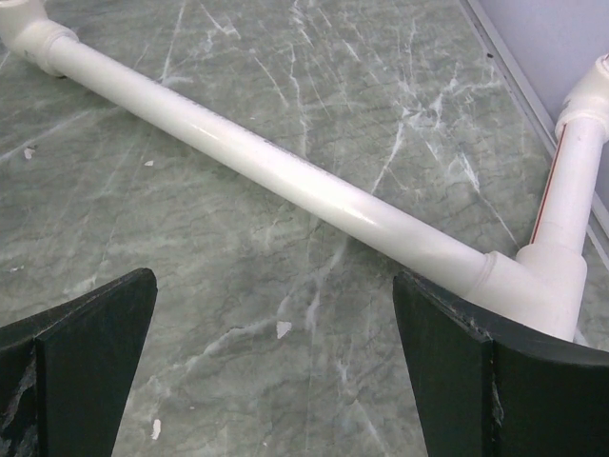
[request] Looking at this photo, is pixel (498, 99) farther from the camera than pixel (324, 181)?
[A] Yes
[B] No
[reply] A
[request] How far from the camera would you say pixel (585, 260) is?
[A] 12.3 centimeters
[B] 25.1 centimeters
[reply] B
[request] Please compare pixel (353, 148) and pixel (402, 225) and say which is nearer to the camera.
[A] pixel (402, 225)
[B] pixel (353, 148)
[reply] A
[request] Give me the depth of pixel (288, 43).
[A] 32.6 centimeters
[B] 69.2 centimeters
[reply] A
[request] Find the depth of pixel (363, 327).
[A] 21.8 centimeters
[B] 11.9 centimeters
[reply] A
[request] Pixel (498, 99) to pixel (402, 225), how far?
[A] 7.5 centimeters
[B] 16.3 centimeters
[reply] B
